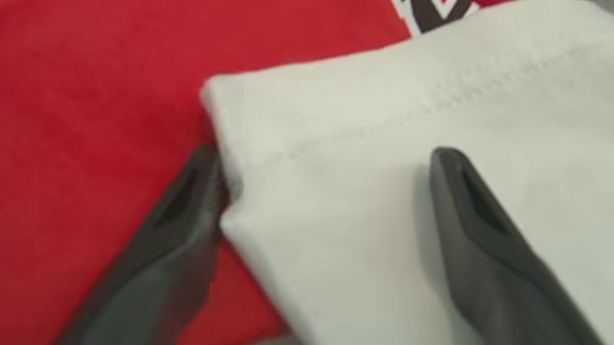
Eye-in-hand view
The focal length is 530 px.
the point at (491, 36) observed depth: 13.0 centimeters
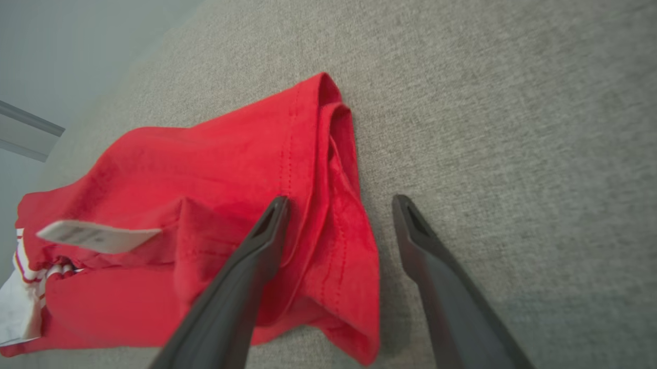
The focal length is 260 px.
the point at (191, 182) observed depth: 14.2 centimeters
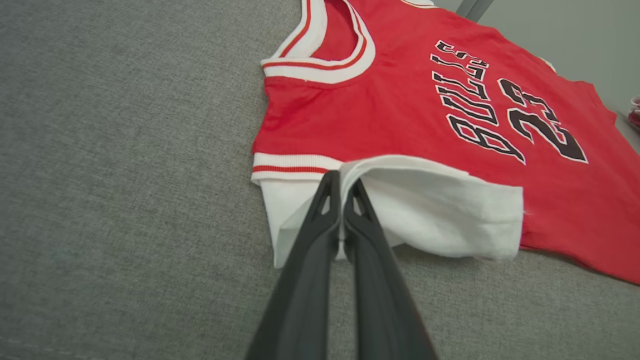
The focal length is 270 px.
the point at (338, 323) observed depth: 12.5 centimeters
